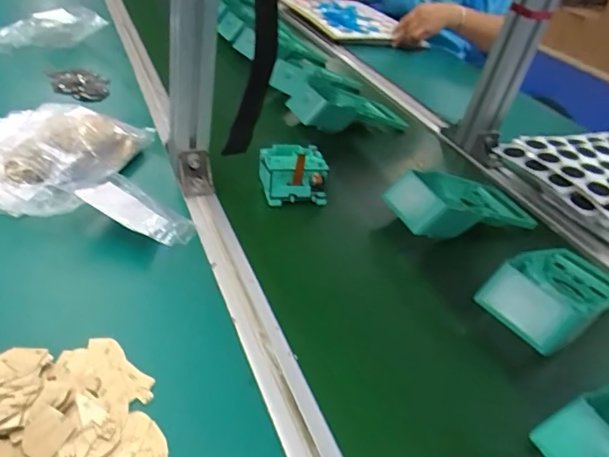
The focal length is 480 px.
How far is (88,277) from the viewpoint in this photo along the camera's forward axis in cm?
45.1

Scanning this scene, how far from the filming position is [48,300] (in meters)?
0.435

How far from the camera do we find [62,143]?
523mm

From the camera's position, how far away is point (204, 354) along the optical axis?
406mm

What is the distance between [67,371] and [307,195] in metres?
0.330

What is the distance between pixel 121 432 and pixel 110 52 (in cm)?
73.7

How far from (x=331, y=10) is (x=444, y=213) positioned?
848 mm

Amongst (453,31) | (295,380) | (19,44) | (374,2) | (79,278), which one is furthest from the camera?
(374,2)

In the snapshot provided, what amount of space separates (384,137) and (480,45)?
58.6cm

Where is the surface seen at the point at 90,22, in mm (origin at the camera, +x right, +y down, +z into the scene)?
(-384, -371, 840)

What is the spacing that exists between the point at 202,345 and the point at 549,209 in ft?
1.551

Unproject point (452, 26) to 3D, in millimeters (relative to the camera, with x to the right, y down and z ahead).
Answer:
(340, -466, 1139)

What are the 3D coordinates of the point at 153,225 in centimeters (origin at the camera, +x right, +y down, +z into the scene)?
(-14.6, -0.3, 45.8)

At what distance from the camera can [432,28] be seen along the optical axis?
1130mm

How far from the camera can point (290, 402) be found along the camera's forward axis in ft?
1.204

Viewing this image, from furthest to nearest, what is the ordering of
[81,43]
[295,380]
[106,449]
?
[81,43], [295,380], [106,449]

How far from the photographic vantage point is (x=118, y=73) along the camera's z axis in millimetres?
778

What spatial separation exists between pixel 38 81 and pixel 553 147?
0.787 metres

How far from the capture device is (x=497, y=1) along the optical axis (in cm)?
134.9

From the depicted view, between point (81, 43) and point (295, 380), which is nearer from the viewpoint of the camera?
point (295, 380)

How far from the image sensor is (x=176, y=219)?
48.8 cm
